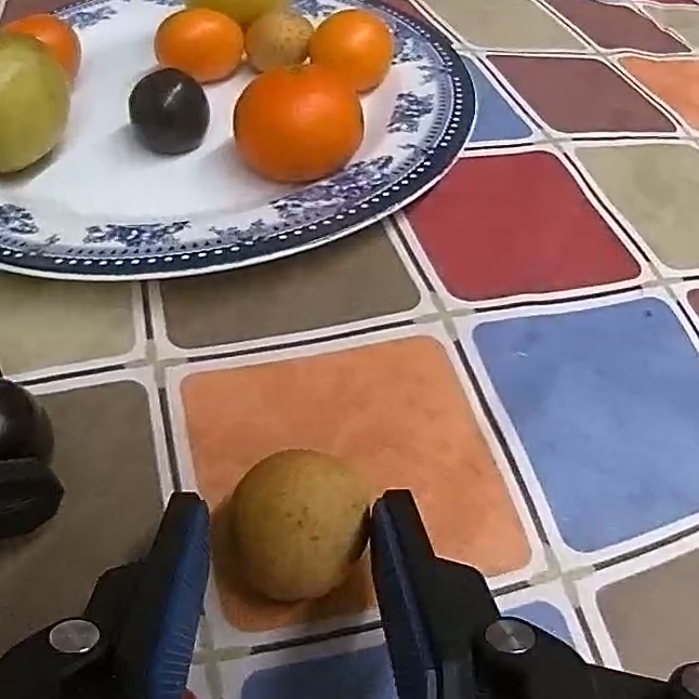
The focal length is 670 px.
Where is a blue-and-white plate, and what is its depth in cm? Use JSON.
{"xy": [107, 209], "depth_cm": 19.6}
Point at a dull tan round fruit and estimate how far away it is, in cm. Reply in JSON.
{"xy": [300, 506], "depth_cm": 11.5}
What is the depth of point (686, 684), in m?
0.062
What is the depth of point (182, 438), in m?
0.149
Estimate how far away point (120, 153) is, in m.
0.218
